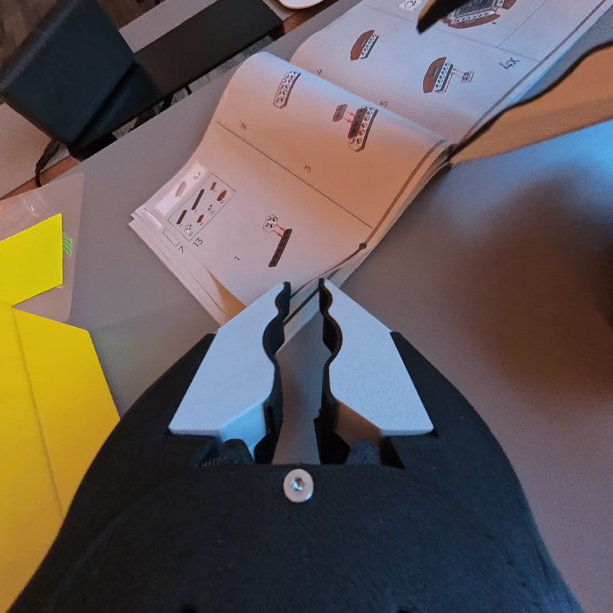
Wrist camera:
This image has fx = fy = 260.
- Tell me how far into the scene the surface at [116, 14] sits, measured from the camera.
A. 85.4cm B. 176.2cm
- B
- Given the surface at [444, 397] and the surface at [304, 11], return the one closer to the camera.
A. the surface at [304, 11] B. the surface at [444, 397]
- B
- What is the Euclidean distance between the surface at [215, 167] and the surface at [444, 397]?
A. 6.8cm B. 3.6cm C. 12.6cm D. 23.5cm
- D
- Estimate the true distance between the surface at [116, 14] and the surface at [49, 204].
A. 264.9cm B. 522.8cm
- A
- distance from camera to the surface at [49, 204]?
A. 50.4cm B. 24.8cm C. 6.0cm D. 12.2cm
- B
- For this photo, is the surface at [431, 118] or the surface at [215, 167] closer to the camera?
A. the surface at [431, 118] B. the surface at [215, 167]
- A
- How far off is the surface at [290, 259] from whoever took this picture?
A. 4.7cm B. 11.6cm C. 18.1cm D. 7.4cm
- C
